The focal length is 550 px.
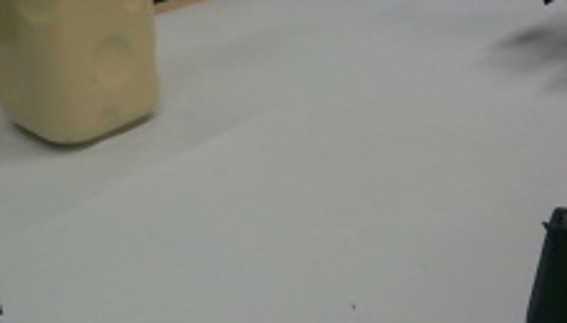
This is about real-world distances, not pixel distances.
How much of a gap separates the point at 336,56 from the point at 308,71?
0.133ft

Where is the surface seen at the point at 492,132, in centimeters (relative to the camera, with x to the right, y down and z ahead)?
(12.1, -1.6, 34.1)

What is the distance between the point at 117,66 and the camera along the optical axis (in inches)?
12.09

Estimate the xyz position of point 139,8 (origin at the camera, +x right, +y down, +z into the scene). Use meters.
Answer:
(-0.081, -0.085, 0.306)

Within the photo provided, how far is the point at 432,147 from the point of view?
0.323m

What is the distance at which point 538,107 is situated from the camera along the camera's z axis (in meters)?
0.375

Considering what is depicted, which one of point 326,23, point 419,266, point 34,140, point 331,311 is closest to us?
point 331,311

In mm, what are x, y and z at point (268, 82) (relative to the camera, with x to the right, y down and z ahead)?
(-12, -57, 408)

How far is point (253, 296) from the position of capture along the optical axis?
0.212 m

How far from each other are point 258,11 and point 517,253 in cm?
40.2

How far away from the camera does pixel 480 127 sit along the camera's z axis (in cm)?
34.7

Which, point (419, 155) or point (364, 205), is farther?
point (419, 155)

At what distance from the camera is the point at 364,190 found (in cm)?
28.2

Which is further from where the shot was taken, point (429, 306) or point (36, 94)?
point (36, 94)

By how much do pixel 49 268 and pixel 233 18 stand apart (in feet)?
1.252

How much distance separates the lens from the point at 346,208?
26.8cm

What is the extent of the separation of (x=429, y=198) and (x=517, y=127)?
10.4 cm

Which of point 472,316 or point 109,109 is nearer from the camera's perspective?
point 472,316

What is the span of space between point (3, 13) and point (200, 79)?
159 mm

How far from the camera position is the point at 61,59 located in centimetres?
28.3

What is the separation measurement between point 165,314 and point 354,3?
1.527ft

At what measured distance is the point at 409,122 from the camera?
0.353 m

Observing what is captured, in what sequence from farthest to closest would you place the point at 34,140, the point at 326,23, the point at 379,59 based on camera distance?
the point at 326,23 → the point at 379,59 → the point at 34,140
